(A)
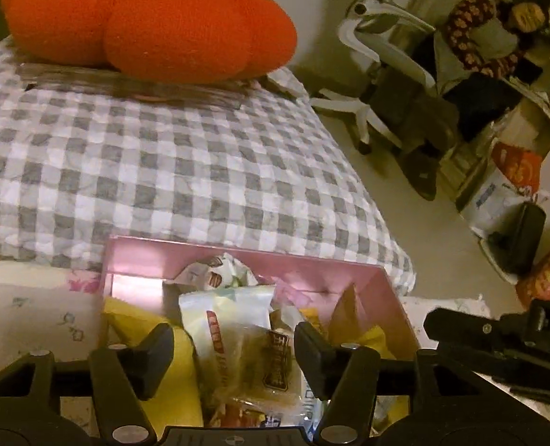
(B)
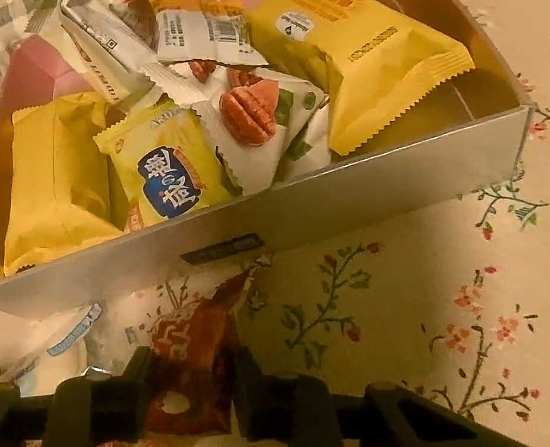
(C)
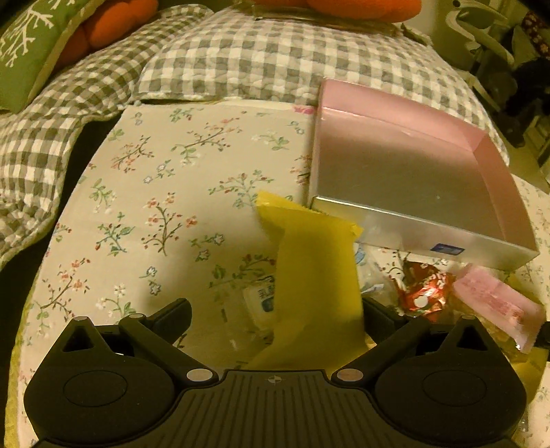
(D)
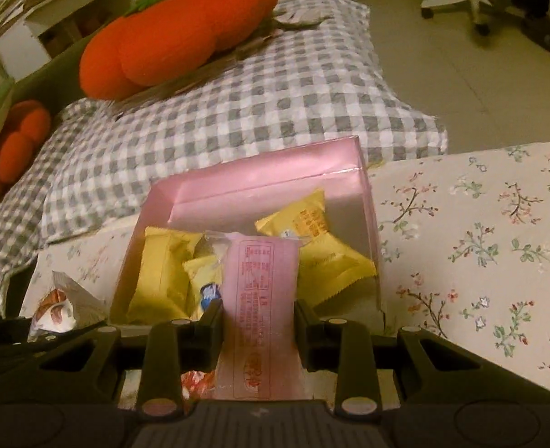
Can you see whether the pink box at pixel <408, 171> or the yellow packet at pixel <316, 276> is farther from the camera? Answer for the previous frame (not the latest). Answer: the pink box
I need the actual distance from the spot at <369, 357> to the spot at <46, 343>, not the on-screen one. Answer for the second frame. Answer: approx. 157 mm
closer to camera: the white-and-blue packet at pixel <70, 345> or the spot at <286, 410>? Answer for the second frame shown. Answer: the spot at <286, 410>
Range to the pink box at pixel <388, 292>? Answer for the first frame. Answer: approx. 320 mm
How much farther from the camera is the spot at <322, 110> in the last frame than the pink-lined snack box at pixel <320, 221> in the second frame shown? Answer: 192 mm
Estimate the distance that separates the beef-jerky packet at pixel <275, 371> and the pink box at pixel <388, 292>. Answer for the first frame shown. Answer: approx. 183 mm
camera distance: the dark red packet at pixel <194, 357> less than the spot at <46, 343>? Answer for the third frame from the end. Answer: yep
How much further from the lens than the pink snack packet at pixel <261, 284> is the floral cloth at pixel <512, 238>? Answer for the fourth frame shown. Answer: approx. 122 mm
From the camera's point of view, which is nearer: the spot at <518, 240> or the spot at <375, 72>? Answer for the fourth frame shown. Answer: the spot at <518, 240>
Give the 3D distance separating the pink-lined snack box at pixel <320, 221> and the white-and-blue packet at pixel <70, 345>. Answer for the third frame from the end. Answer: approx. 121 mm
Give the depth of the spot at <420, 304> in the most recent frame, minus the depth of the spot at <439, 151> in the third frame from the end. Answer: 112 mm
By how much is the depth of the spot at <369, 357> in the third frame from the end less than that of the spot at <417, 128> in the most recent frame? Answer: 195 mm
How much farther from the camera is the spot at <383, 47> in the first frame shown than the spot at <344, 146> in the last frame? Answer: 1036 mm
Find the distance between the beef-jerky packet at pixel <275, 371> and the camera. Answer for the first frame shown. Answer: approx. 171 mm
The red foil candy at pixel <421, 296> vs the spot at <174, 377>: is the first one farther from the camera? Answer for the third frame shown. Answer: yep
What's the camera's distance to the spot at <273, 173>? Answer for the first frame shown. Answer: approx. 324 mm
